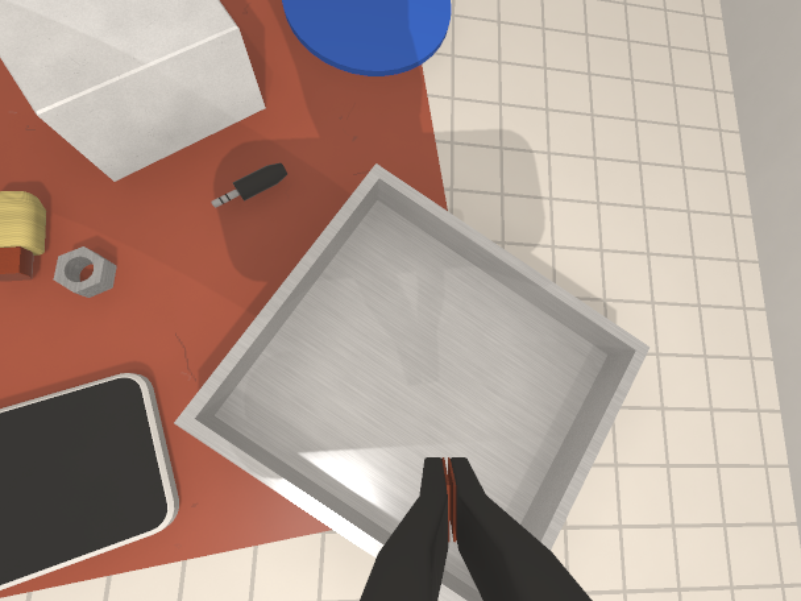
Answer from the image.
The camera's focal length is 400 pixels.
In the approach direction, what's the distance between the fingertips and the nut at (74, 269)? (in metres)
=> 0.043 m.
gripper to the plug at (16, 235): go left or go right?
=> Left.
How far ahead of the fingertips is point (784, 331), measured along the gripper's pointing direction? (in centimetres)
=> 24.3 cm.
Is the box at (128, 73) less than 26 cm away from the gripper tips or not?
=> Yep.
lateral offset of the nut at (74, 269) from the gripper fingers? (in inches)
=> 6.8 in to the left.
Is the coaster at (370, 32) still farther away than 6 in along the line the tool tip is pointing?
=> Nope.
